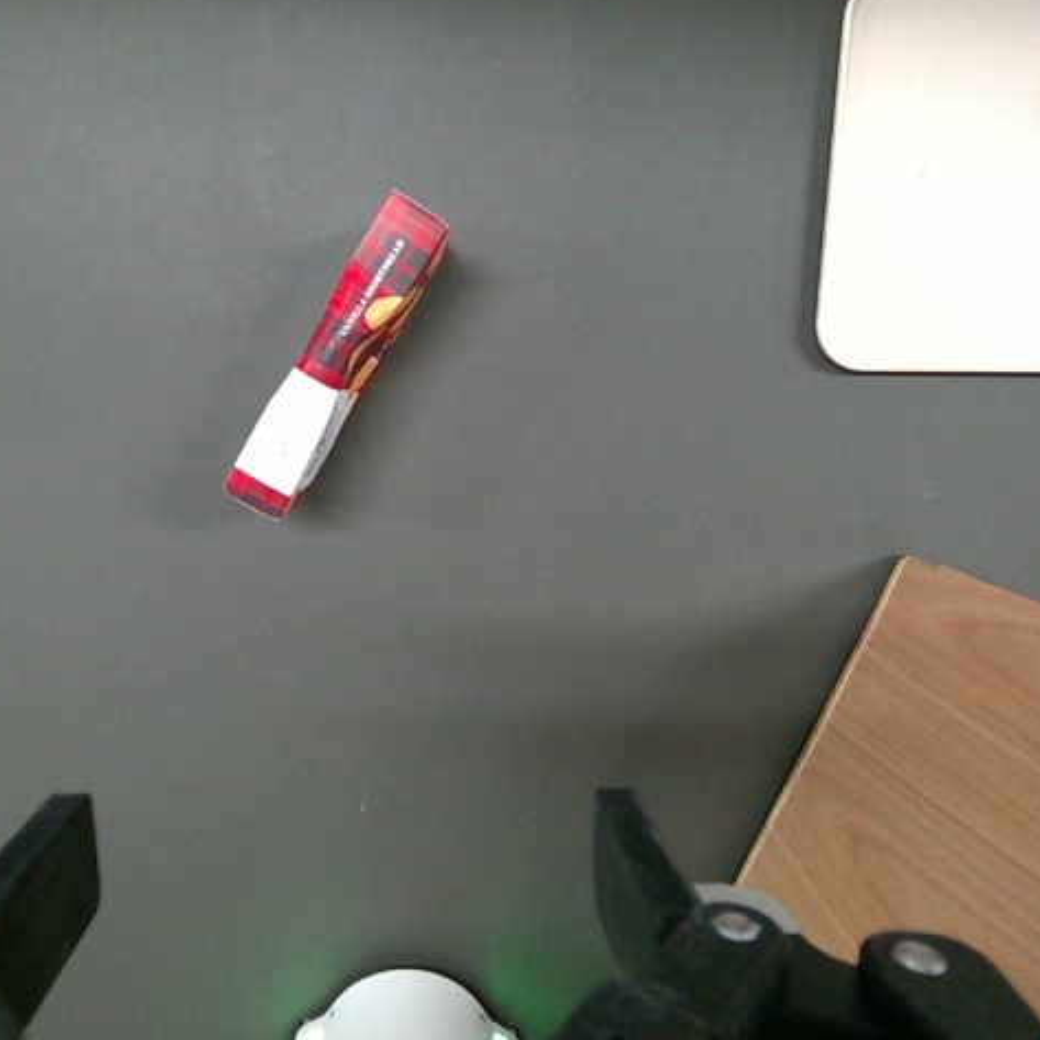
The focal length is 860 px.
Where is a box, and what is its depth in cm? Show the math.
Position in the image: (337, 355)
Endpoints: (251, 509), (424, 210)
Size in the image = sqrt((424 - 251)^2 + (509 - 210)^2) = 345 px
Real size: about 21.0 cm
Depth = focal length * real size / size in the image = 860 * 21.0 / 345 = 52.3 cm
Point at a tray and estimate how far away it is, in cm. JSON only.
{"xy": [955, 249], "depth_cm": 59.4}
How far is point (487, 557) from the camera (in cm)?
64.3
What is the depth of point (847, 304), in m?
0.602
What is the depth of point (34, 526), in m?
0.645
